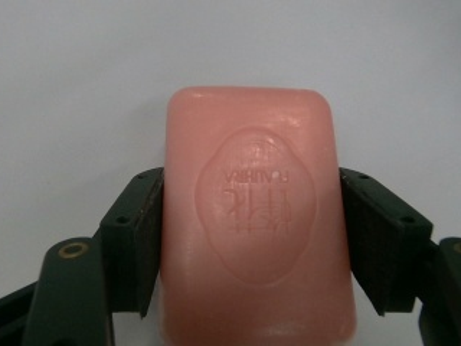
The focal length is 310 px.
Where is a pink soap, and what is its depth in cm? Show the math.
Pixel: (257, 280)
Edges: (164, 216), (342, 216)
Size in pixels = 342 − 164 = 178 px
True size ≈ 4.8 cm
Depth = focal length × true size ÷ size in pixels = 310 × 4.8 ÷ 178 = 8.4 cm
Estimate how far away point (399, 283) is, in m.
0.07
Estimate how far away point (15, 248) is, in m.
0.11
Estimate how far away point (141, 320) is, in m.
0.09
